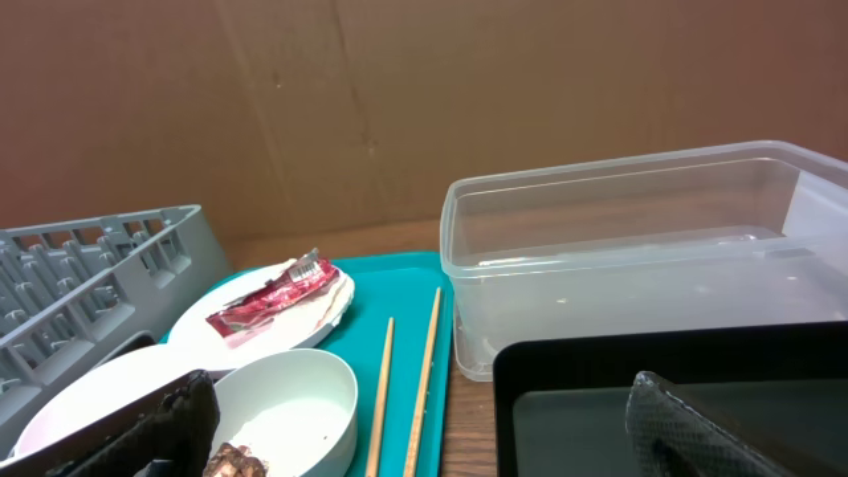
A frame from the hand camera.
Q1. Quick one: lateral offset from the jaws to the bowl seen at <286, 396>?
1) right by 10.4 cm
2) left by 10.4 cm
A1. 2

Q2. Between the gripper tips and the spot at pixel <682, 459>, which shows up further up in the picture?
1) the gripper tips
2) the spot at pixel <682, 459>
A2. 1

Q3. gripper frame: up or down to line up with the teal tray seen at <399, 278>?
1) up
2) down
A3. 2

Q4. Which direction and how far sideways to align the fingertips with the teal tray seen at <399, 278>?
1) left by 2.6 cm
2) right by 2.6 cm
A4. 1

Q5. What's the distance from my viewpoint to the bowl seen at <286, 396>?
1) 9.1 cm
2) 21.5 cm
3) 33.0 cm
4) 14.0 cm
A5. 3

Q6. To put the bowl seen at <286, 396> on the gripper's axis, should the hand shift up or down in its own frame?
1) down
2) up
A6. 1

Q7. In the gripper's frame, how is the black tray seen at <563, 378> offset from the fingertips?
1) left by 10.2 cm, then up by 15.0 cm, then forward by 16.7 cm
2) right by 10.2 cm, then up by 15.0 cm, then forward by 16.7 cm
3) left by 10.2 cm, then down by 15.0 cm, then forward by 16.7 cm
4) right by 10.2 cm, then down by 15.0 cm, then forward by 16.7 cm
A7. 4

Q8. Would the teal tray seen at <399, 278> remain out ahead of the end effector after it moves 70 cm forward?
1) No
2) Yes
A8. 1

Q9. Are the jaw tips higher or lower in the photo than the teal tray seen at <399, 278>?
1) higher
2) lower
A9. 2

